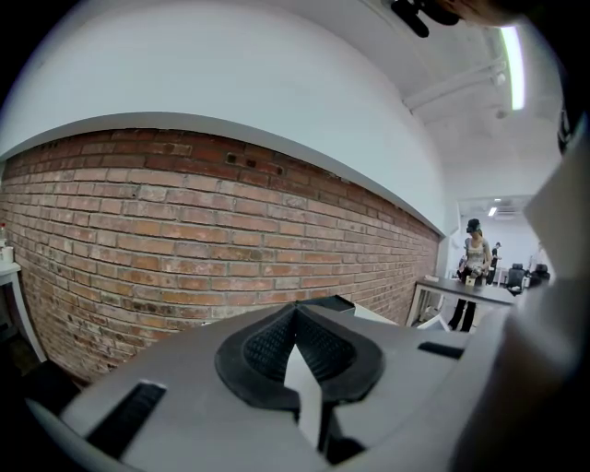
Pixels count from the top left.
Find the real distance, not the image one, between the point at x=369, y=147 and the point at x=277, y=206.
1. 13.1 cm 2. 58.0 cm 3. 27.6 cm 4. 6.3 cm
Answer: 2
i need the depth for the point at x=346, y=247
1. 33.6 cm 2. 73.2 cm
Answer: 2
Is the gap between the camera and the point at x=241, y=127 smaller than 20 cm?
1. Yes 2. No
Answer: 2
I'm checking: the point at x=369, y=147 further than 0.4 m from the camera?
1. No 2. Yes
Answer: 2
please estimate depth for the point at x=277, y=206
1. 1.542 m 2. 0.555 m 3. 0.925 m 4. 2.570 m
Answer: 2
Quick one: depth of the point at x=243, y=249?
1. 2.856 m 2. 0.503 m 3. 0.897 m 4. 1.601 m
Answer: 2
